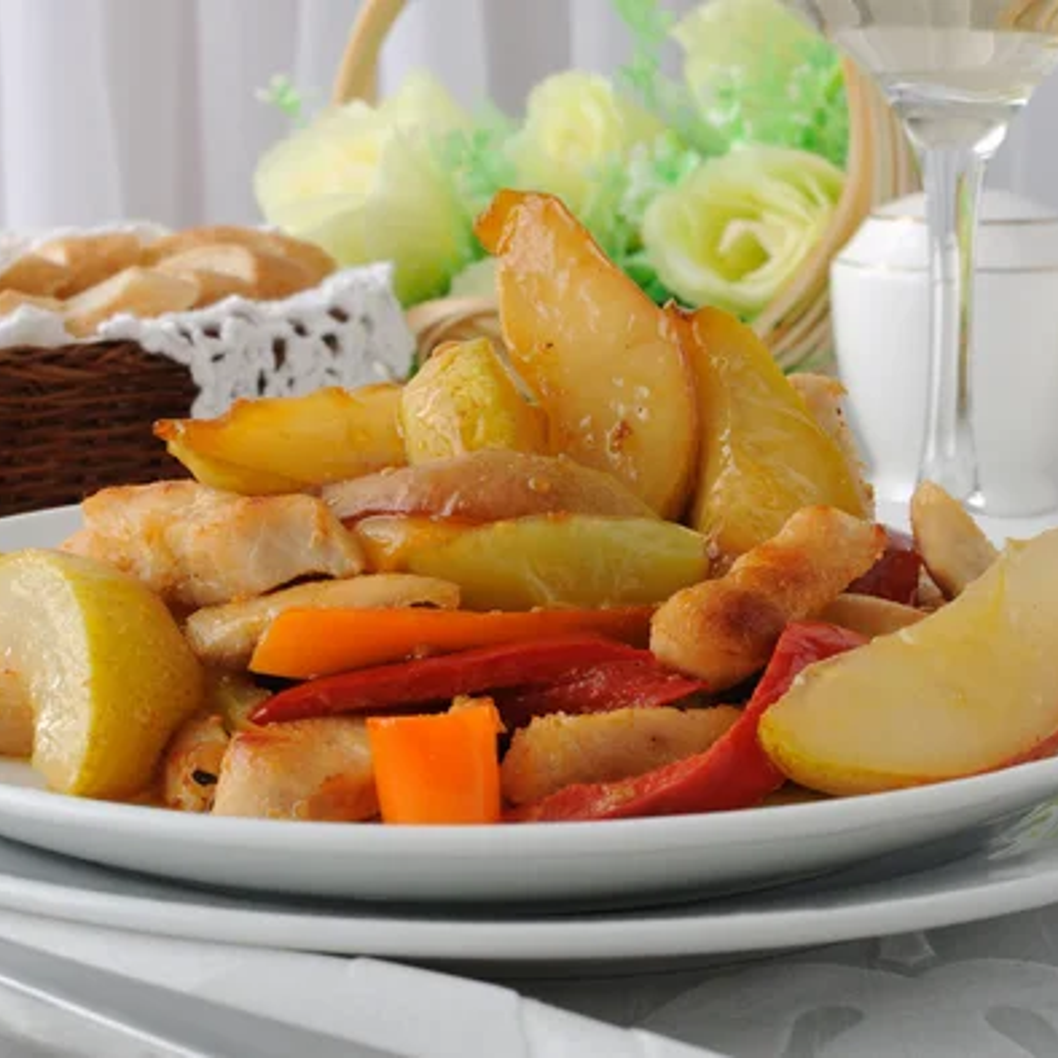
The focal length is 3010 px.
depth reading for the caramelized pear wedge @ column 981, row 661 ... 0.43m
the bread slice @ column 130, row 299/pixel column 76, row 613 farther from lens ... the bread slice @ column 130, row 299
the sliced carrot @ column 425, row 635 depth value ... 0.44m
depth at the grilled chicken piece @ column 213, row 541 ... 0.46m
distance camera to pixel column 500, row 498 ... 0.46m
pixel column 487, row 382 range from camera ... 0.48m
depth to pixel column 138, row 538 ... 0.47m
